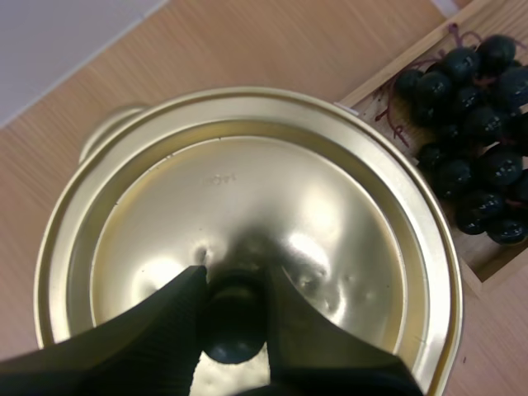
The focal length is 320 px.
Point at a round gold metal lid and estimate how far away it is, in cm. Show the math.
Position in the image: (242, 177)
Opposite edges: (57, 205), (453, 252)
Span in pixels = √((453 − 57)² + (252 − 205)²) = 399 px
Real span ≈ 16.0 cm
Depth = focal length × real span ÷ span in pixels = 320 × 16.0 ÷ 399 = 12.8 cm
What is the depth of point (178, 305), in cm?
9.3
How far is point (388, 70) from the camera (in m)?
0.218
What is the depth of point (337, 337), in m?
0.069
